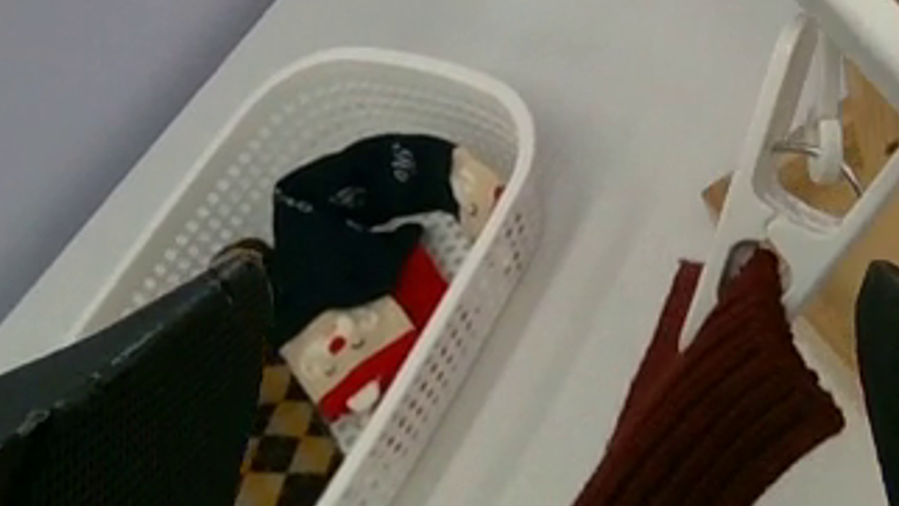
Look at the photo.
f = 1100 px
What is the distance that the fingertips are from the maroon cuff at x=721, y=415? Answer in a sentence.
The maroon cuff at x=721, y=415 is located 2.9 centimeters from the end effector's fingertips.

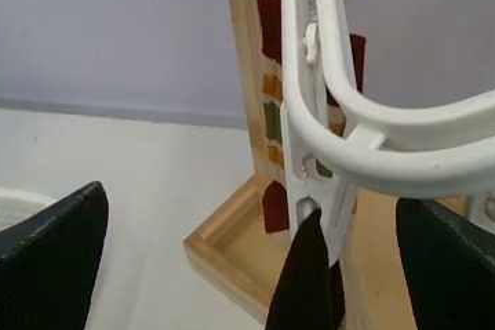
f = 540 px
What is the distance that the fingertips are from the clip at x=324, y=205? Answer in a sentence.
The clip at x=324, y=205 is located 2.9 centimeters from the end effector's fingertips.

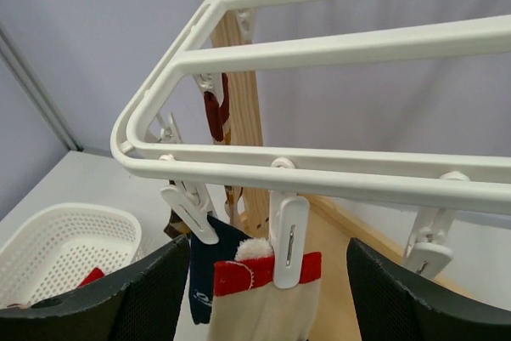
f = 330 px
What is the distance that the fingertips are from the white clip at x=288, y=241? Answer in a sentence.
The white clip at x=288, y=241 is located 1.0 centimeters from the end effector's fingertips.

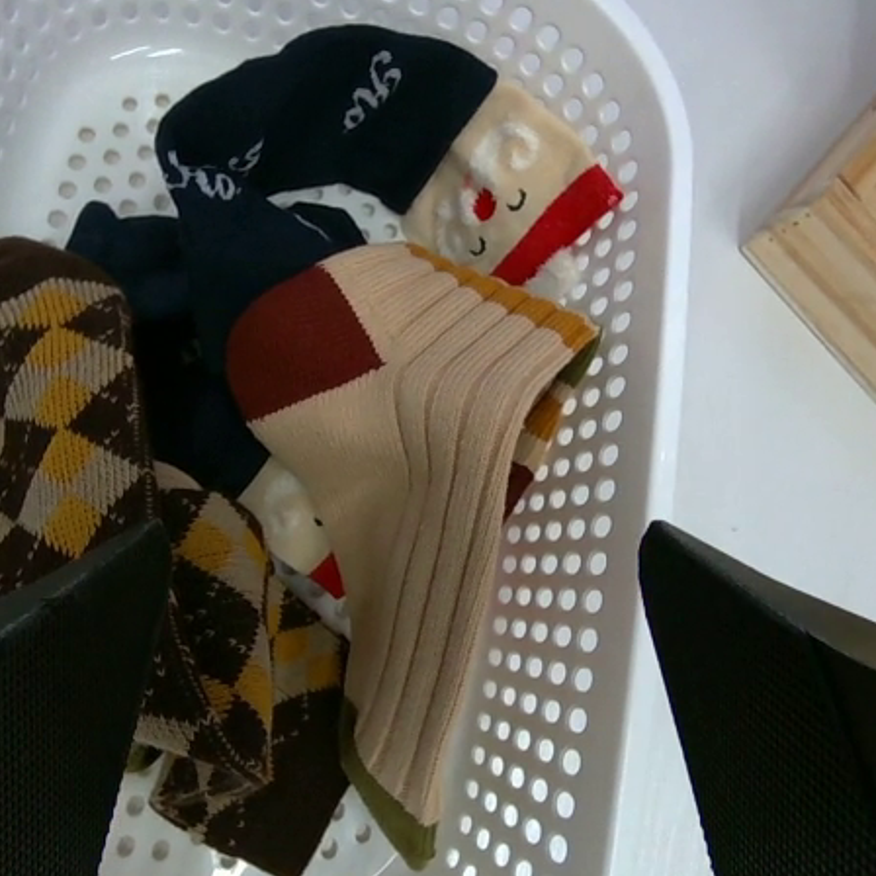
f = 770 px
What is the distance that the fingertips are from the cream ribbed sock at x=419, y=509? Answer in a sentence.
The cream ribbed sock at x=419, y=509 is located 6.1 centimeters from the end effector's fingertips.

